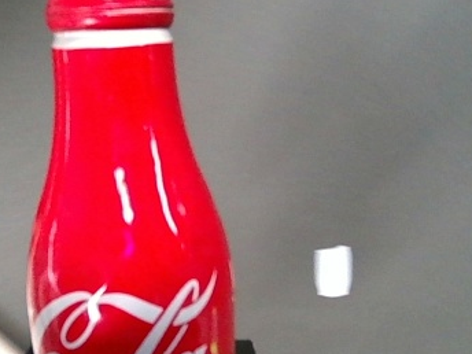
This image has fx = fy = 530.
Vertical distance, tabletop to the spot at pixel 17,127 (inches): 0.0
